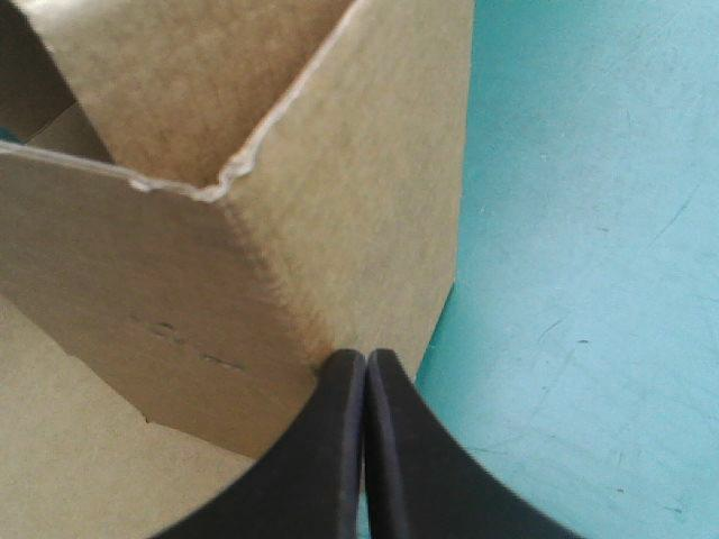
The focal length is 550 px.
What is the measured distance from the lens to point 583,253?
0.259m

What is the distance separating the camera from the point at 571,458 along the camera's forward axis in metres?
0.224

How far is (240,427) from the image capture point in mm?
197

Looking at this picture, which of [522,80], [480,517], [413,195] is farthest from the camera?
[522,80]

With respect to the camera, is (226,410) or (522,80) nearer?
(226,410)

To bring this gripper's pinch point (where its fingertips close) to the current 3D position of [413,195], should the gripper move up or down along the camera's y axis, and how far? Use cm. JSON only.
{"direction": "up", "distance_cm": 4.5}

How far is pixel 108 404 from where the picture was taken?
27.2cm

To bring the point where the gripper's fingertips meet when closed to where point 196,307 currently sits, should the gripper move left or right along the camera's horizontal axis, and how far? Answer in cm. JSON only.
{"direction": "left", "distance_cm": 3.4}

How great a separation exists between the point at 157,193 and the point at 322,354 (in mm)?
56

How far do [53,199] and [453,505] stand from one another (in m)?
0.080

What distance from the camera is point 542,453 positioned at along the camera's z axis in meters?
0.226

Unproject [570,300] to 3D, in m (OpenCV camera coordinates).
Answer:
(0.095, 0.026, 0.251)

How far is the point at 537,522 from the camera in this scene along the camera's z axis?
0.063 metres

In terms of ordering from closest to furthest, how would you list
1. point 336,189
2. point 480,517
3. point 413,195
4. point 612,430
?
point 480,517
point 336,189
point 413,195
point 612,430

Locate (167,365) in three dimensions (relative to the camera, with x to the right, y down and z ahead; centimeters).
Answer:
(-5.5, 3.6, 16.2)

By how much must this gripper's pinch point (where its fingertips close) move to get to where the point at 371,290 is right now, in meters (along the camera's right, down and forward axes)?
(0.002, -0.020, 0.020)

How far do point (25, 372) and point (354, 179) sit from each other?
26.1 centimetres

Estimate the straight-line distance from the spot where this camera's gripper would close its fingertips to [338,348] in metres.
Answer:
0.012

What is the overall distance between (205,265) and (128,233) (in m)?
0.015

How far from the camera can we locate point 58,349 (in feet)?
0.957

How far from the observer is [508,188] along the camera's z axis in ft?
0.921

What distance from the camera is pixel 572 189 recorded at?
10.77 inches

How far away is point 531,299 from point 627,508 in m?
0.089

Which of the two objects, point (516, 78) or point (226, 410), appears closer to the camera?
point (226, 410)

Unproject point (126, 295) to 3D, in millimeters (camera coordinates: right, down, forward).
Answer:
(-52, 12, 125)

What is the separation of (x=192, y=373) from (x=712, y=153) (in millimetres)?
255

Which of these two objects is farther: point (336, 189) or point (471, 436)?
point (471, 436)
